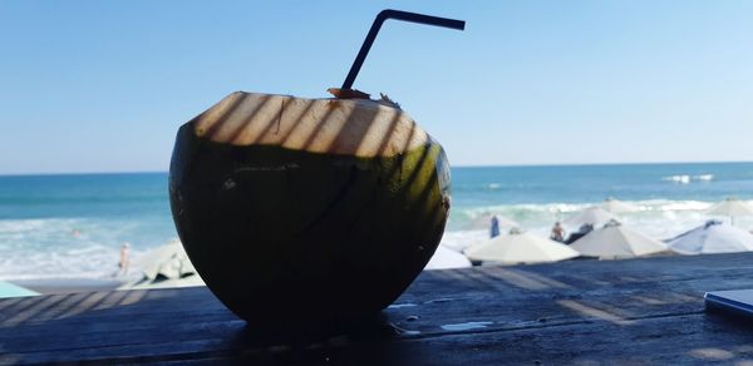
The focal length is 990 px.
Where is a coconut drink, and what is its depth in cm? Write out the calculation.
Pixel: (308, 204)
Endpoints: (170, 197), (448, 209)
Apparent size = √((448 − 170)² + (209 − 197)²) = 278 px
Actual size ≈ 17.1 cm
Depth = focal length × actual size / apparent size = 990 × 17.1 / 278 = 60.9 cm
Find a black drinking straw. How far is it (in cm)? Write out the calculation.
Pixel: (378, 26)
Endpoints: (343, 83), (462, 20)
Apparent size = √((462 − 343)² + (83 − 20)²) = 135 px
Actual size ≈ 9.2 cm
Depth = focal length × actual size / apparent size = 990 × 9.2 / 135 = 67.5 cm
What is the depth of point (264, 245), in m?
0.60
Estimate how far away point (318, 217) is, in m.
0.59
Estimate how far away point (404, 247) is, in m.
0.62
